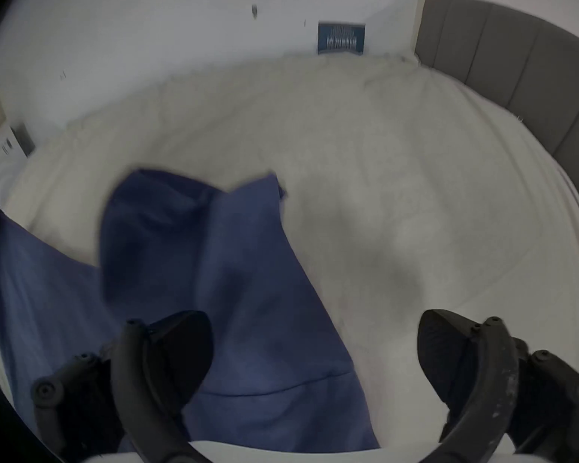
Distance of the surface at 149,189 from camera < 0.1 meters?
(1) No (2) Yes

(1) No

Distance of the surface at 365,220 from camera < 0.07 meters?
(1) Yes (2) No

(2) No

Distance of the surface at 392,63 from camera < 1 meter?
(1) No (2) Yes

(2) Yes

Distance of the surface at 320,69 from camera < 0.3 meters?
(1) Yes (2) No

(2) No

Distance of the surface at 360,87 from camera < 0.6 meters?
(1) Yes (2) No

(1) Yes

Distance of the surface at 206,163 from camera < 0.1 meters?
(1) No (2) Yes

(1) No

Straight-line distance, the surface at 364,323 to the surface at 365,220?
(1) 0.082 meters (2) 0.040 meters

(1) 0.082 meters

